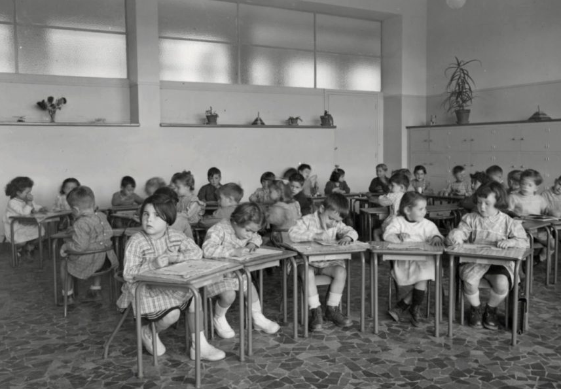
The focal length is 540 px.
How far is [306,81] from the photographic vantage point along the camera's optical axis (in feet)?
34.6

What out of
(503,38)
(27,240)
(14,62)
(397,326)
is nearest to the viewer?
(397,326)

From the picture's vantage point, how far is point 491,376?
3237 mm

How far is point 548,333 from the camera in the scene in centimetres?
396

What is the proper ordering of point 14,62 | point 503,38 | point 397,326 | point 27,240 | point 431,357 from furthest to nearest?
point 503,38
point 14,62
point 27,240
point 397,326
point 431,357

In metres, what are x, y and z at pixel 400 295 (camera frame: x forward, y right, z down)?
(4.95, 1.10, 0.93)

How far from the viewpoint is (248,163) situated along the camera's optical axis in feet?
31.6

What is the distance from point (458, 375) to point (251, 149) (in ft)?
22.5

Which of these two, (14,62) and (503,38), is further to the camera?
(503,38)

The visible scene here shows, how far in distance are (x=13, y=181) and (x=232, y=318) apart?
389 centimetres

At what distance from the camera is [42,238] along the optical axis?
260 inches

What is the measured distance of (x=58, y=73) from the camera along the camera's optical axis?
8261mm

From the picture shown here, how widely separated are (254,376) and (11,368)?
1.56m

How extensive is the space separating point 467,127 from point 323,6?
11.6ft

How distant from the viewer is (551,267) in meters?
5.95

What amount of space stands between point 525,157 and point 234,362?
708cm

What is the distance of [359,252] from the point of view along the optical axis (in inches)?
153

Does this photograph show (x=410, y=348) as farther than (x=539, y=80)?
No

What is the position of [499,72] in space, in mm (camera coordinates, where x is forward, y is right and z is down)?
(9762, 3979, -2217)

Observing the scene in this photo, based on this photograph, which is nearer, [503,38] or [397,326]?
[397,326]

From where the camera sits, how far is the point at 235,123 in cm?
965

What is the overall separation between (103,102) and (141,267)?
228 inches

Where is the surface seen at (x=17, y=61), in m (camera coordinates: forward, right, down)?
(7.97, -3.92, -1.99)
